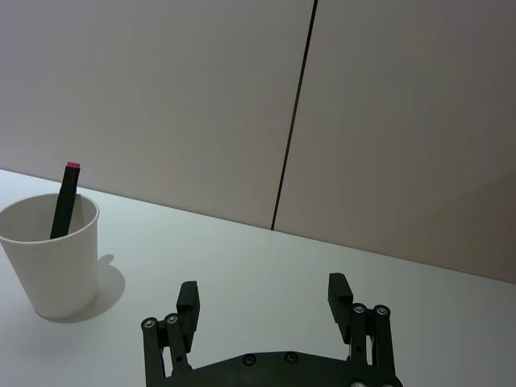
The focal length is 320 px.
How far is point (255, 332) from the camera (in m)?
0.365
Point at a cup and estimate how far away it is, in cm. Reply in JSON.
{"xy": [52, 256], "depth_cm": 29.3}
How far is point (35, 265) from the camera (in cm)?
29.1
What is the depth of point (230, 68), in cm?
42.5
